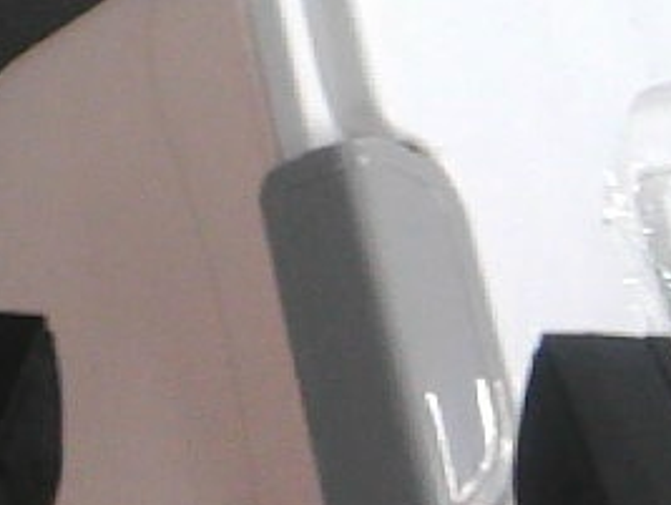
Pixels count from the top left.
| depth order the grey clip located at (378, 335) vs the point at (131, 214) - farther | The point at (131, 214) |
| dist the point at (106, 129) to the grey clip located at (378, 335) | 83 millimeters |
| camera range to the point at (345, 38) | 223 millimeters |
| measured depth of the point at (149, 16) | 254 millimeters |
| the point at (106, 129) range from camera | 255 millimeters |
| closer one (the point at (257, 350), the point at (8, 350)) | The point at (8, 350) |
